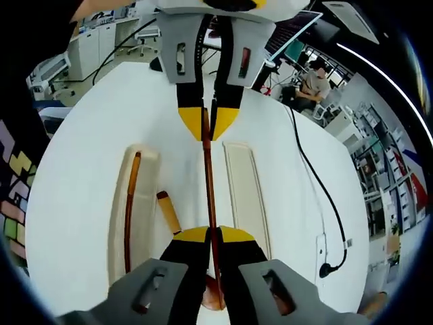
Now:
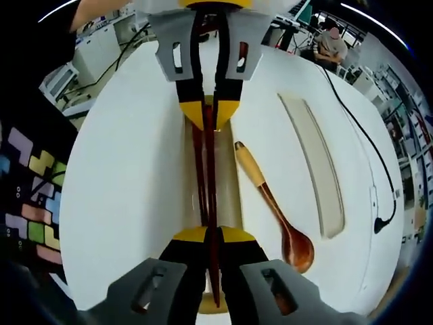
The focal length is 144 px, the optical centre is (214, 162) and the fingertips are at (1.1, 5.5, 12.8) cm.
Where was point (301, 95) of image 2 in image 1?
[251, 144]
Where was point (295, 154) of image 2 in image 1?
[224, 206]
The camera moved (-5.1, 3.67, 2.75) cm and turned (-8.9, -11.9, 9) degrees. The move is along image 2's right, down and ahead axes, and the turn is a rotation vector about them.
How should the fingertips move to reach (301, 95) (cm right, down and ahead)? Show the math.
Same point in image 1: (251, 144)
Lens distortion: too large to triangulate
Depth by eye ≈ 22.1 cm
Right of the camera ≈ 17.1 cm
Down from the camera ≈ -13.0 cm
Offset = (right, down, depth) - fingertips = (17.1, -13.0, 22.1) - (1.1, 5.5, 12.8) = (16.0, -18.5, 9.3) cm
Would closing now pinch that exact spot? no
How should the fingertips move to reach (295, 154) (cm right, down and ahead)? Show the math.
Same point in image 1: (224, 206)
Lens distortion: too large to triangulate
Depth by eye ≈ 16.9 cm
Right of the camera ≈ 10.9 cm
Down from the camera ≈ -1.1 cm
Offset = (right, down, depth) - fingertips = (10.9, -1.1, 16.9) - (1.1, 5.5, 12.8) = (9.8, -6.6, 4.1) cm
Would closing now pinch that exact spot? no
